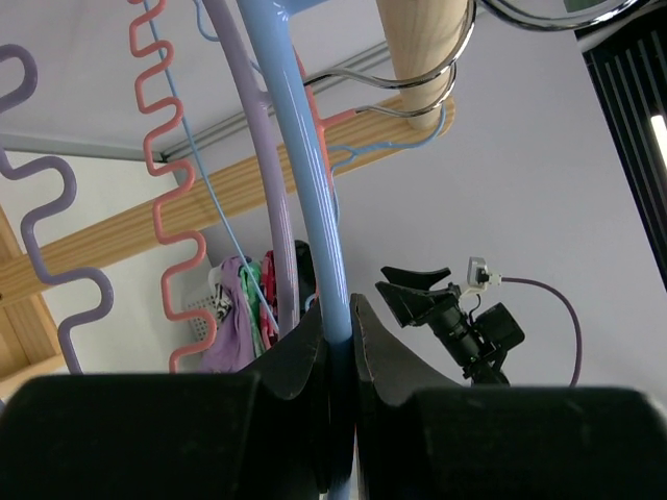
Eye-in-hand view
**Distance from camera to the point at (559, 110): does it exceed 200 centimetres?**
No.

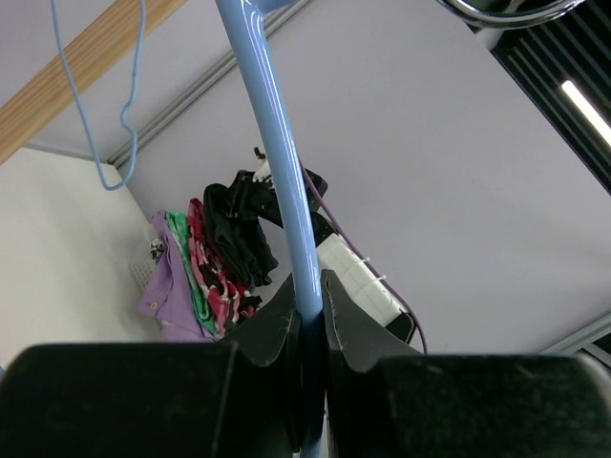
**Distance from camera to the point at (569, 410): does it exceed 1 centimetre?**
Yes.

